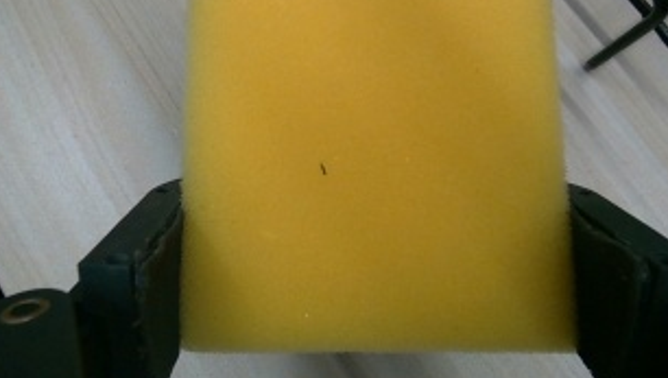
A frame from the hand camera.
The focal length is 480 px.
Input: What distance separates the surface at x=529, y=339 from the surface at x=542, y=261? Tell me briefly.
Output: Best guess: 1.4 cm.
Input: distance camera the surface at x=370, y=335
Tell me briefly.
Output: Maybe 8.2 cm.
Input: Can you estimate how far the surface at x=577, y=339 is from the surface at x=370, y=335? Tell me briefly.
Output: approx 3.6 cm
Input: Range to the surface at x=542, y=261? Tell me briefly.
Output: The surface at x=542, y=261 sits about 8.3 cm away.
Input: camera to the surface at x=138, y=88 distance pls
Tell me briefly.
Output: Depth: 16.8 cm.
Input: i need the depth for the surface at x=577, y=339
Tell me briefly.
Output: I'd estimate 8.4 cm.
